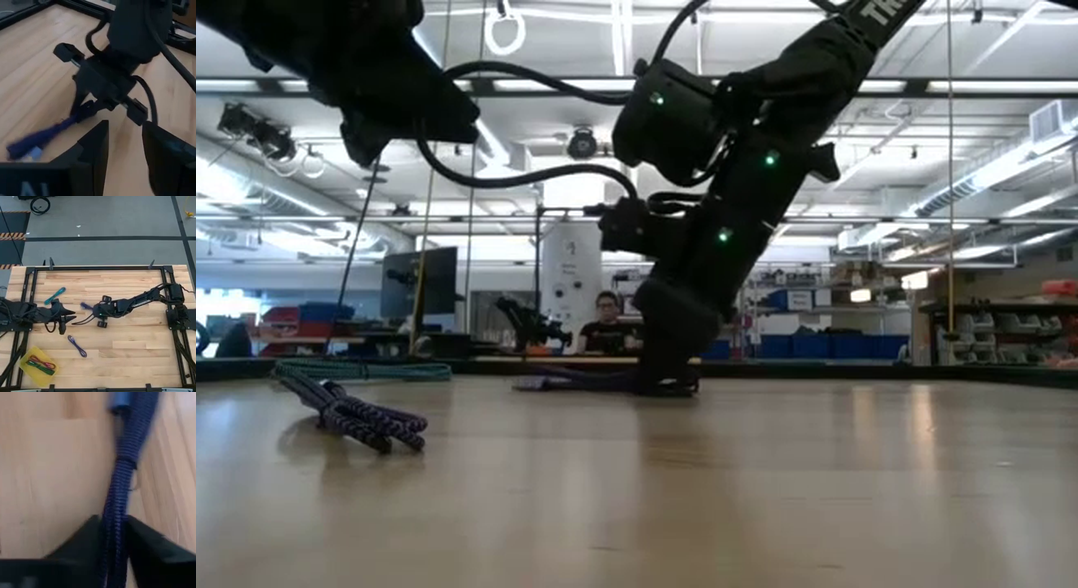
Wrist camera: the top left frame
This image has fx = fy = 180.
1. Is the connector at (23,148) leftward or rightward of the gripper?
left
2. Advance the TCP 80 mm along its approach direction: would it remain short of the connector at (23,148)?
yes
